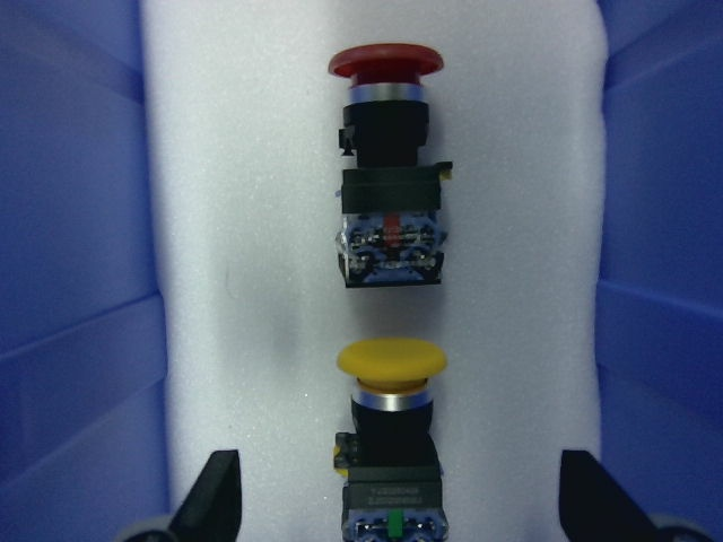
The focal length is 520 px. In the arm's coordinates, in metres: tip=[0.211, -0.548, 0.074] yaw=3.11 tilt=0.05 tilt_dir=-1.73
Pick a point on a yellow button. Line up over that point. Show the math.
Yellow button: pixel (390, 358)
Where the gripper would land: (400, 434)
Error right in the picture ≈ -0.004 m
Error up in the picture ≈ 0.026 m
Picture right, in the arm's axes = (cos(yaw), sin(yaw)) = (cos(3.11), sin(3.11)) = (-1.000, 0.032)
Picture up, in the arm's axes = (-sin(yaw), cos(yaw)) = (-0.032, -1.000)
Move = error right × picture right + error up × picture up = -0.004 × (-1.000, 0.032) + 0.026 × (-0.032, -1.000) = (0.003, -0.026) m
New position = tip + move = (0.211, -0.548) + (0.003, -0.026) = (0.214, -0.574) m
Distance to move = √(0.003² + (-0.026)²) = 0.026 m
Lined up already (within 0.02 m)? 0.026 ≥ 0.02, so no
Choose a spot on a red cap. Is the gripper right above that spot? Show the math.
Red cap: pixel (380, 62)
Where the gripper would land: (400, 434)
Error right in the picture ≈ -0.006 m
Error up in the picture ≈ 0.123 m
Picture right, in the arm's axes = (cos(yaw), sin(yaw)) = (cos(3.11), sin(3.11)) = (-1.000, 0.032)
Picture up, in the arm's axes = (-sin(yaw), cos(yaw)) = (-0.032, -1.000)
Move = error right × picture right + error up × picture up = -0.006 × (-1.000, 0.032) + 0.123 × (-0.032, -1.000) = (0.002, -0.123) m
New position = tip + move = (0.211, -0.548) + (0.002, -0.123) = (0.213, -0.671) m
Distance to move = √(0.002² + (-0.123)²) = 0.123 m
Lined up (within 0.02 m)? 0.123 ≥ 0.02, so no
